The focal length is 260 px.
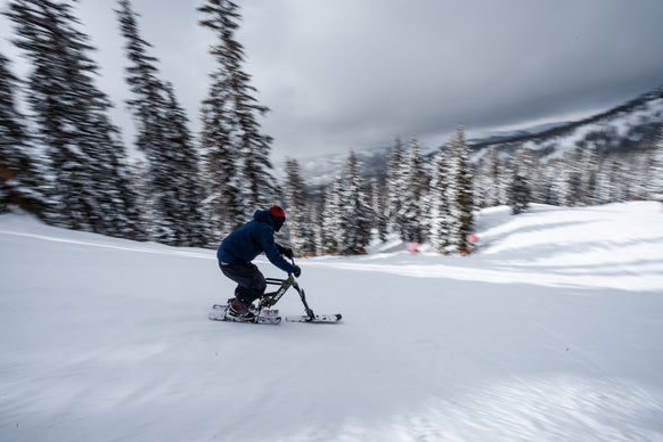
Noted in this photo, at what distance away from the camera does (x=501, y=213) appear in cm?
4091

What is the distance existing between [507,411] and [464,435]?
38.0 inches

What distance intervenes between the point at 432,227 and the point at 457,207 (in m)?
5.06

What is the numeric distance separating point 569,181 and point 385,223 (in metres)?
49.6

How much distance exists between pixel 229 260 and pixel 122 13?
2323 cm

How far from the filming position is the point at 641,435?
310 centimetres

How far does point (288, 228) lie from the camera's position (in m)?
45.2

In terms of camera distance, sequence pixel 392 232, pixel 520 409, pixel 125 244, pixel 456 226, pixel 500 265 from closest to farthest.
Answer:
pixel 520 409
pixel 125 244
pixel 500 265
pixel 456 226
pixel 392 232

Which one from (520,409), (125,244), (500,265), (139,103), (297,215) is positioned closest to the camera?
(520,409)

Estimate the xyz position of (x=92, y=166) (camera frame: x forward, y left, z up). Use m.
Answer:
(15.94, 14.70, 3.33)

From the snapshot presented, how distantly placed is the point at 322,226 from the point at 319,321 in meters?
43.3

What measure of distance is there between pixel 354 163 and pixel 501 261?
2275 cm

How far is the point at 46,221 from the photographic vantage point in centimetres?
1137

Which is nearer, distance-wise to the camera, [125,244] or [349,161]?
[125,244]

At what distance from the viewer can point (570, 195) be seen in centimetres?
6469

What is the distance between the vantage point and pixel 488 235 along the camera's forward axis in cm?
3329

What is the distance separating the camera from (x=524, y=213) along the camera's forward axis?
3779 centimetres

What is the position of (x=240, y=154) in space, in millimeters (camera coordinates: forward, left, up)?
(16639, 5807, 4270)

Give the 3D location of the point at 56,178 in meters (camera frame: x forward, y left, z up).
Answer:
(14.84, 15.80, 2.45)

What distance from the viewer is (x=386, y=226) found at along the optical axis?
182ft

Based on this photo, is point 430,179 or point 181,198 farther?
point 430,179

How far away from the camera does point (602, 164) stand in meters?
76.3

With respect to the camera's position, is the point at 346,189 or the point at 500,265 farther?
the point at 346,189
